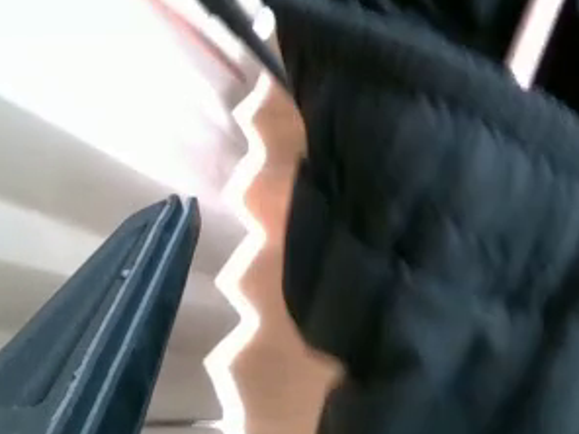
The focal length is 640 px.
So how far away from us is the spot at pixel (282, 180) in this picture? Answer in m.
1.52

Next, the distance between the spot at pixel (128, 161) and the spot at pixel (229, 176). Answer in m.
0.38

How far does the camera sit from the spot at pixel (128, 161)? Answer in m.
1.19

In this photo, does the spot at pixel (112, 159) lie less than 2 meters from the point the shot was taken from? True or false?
true

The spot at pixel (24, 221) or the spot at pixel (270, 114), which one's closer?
spot at pixel (24, 221)

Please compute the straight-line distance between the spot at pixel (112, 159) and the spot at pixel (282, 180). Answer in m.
0.47

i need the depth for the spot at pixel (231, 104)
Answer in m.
1.52

